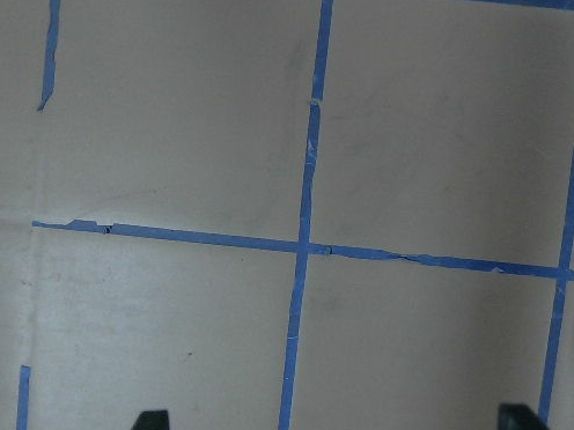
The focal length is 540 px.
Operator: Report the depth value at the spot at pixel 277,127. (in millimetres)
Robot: Roughly 486 mm.
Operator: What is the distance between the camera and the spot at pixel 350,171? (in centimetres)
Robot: Somewhere near 48.5 cm.
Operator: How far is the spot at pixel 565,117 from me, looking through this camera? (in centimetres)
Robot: I'd say 47.8 cm.
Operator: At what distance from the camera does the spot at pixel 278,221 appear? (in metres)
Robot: Around 0.489 m.
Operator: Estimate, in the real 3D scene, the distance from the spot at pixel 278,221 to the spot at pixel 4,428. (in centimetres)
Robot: Roughly 32.5 cm.
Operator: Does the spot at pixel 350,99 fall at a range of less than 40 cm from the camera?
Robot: no
